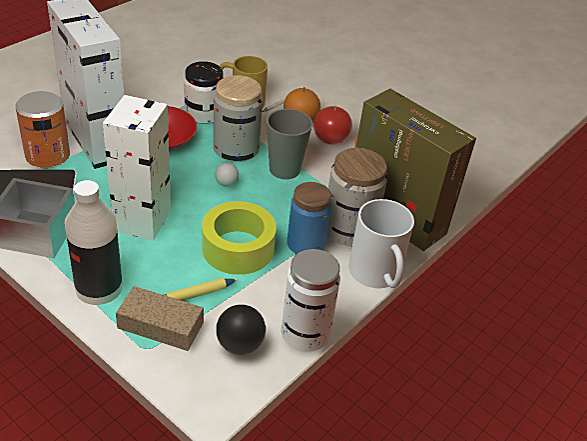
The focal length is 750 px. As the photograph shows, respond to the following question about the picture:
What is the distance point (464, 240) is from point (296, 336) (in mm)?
1549

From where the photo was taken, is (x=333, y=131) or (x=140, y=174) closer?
(x=140, y=174)

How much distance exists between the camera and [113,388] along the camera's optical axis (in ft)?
6.302

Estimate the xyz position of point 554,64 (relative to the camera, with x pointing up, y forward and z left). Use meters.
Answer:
(0.349, 1.684, -0.585)

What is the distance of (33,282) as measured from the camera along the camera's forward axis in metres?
1.079

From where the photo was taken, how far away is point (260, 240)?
1113mm

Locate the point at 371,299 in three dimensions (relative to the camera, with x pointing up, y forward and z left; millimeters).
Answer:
(-117, 1112, -116)

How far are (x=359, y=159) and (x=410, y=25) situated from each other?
0.750 metres

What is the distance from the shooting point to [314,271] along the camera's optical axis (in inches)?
37.46

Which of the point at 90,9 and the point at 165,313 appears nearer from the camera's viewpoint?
the point at 165,313

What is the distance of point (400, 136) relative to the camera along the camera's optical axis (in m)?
1.122

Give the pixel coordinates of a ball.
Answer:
(241, 329)

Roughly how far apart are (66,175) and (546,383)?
1434 millimetres

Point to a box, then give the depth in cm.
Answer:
(160,318), 100.6 cm

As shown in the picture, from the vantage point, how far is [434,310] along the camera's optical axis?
7.262 ft

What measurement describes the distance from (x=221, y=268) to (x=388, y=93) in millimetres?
375

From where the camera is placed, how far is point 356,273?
1.129m

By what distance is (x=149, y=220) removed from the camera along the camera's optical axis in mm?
1133
